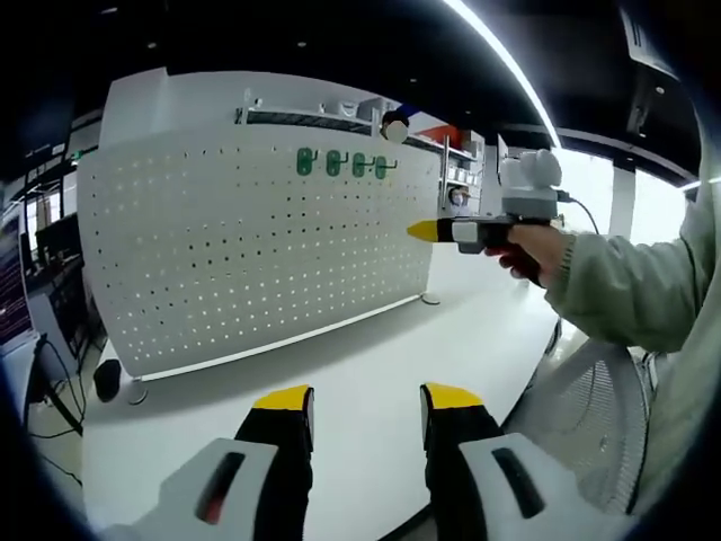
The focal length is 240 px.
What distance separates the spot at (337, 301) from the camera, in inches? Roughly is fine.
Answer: Looks like 18 in.
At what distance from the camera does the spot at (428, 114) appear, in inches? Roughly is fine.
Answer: Close to 144 in.
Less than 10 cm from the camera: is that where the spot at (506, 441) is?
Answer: Yes.
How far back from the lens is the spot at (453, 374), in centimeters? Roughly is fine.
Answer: Approximately 35 cm.
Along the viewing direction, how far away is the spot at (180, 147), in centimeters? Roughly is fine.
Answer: About 21 cm.
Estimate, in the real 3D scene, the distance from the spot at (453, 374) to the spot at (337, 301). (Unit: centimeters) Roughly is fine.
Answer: Estimated: 25 cm.
